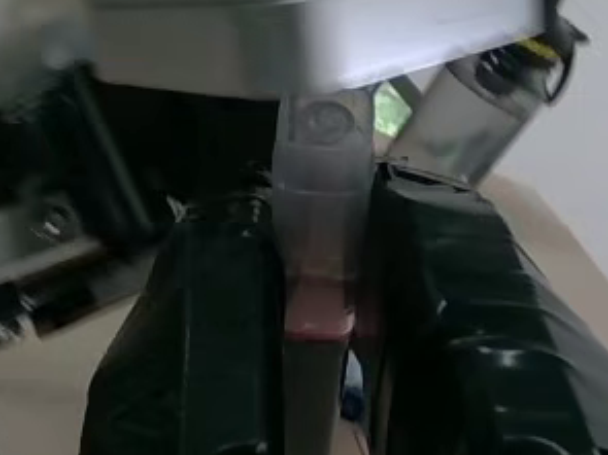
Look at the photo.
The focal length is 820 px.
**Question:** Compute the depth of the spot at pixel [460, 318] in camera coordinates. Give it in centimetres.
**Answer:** Around 6.6 cm.

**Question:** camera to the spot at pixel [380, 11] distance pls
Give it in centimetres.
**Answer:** Maybe 7.1 cm.

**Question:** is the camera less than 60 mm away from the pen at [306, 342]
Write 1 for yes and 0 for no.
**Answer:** 0

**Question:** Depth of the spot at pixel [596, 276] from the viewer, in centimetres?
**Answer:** Somewhere near 71.3 cm.

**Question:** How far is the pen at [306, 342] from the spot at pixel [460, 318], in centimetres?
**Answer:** Somewhere around 2.5 cm.

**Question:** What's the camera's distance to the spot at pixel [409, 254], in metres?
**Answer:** Looks like 0.075 m.

